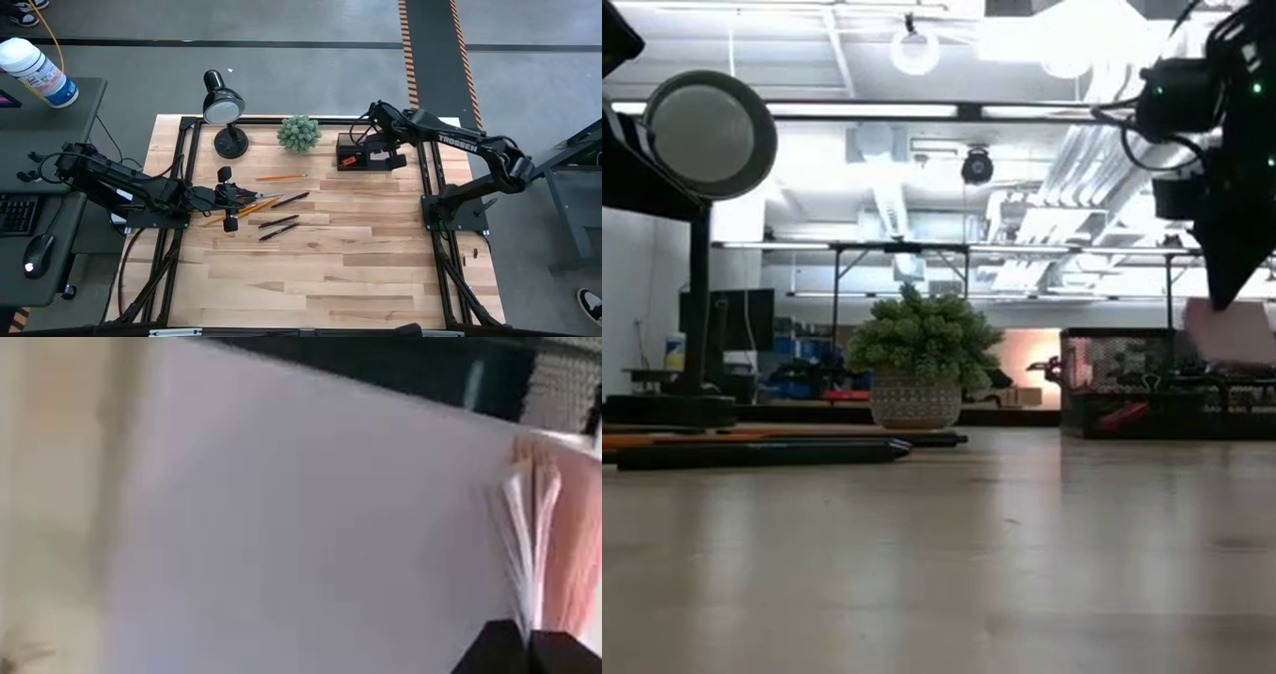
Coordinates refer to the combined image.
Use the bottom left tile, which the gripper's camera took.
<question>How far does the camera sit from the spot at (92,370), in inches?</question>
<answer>around 8.2 inches</answer>
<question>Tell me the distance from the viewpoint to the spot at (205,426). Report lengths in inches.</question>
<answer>around 8.5 inches</answer>
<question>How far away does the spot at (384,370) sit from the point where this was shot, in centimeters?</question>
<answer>around 21.9 centimeters</answer>
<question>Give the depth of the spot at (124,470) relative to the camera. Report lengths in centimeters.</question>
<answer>around 21.8 centimeters</answer>
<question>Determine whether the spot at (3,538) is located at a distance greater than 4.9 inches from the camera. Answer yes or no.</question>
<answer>yes</answer>
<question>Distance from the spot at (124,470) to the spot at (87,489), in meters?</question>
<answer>around 0.011 meters</answer>
